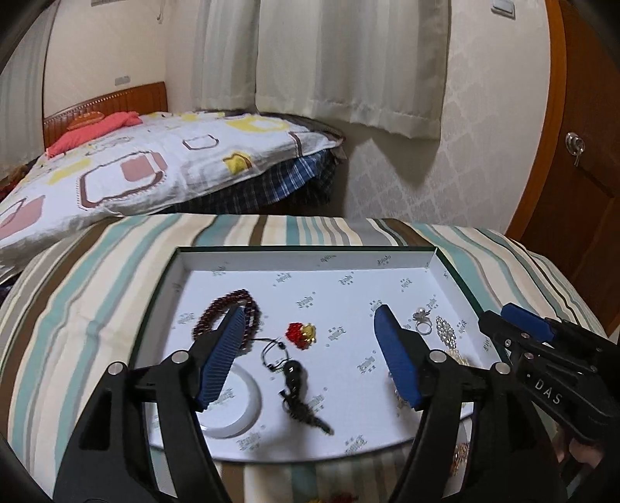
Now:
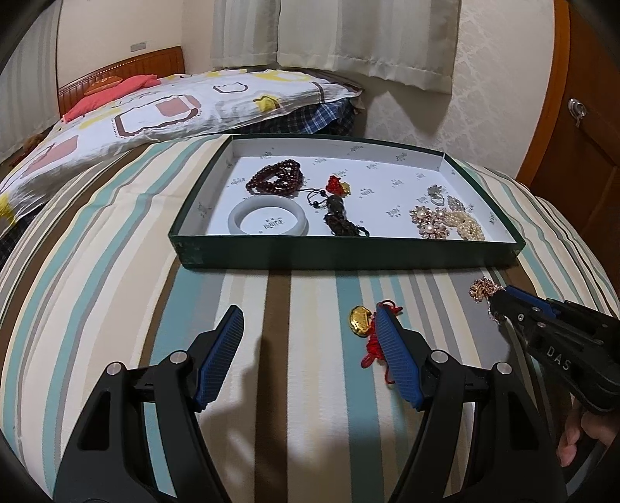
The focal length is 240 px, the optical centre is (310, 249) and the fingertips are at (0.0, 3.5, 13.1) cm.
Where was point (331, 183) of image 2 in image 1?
[291, 332]
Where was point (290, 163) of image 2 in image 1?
[243, 296]
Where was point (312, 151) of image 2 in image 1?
[274, 264]
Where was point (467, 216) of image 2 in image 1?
[458, 347]
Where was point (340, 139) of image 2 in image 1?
[308, 249]
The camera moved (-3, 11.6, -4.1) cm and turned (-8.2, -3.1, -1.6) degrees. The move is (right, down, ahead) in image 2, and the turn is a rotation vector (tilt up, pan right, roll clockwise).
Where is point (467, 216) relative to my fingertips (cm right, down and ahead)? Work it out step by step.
Same point in image 1: (458, 347)
Lens distortion: too large to triangulate
Estimated depth: about 22.1 cm
Right of the camera: about 17.4 cm
Down from the camera: about -3.6 cm
Offset = (right, down, depth) - fingertips = (17.4, -3.6, 22.1) - (0.0, 3.5, 13.1) = (17.4, -7.1, 9.0) cm
Between the fingers? no
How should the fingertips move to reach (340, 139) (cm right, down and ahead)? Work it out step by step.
Same point in image 1: (308, 249)
Lens distortion: too large to triangulate
Estimated depth: about 30.8 cm
Right of the camera: about 4.2 cm
Down from the camera: about -15.4 cm
Offset = (right, down, depth) - fingertips = (4.2, -15.4, 30.8) - (0.0, 3.5, 13.1) = (4.2, -18.9, 17.7) cm
Between the fingers? no
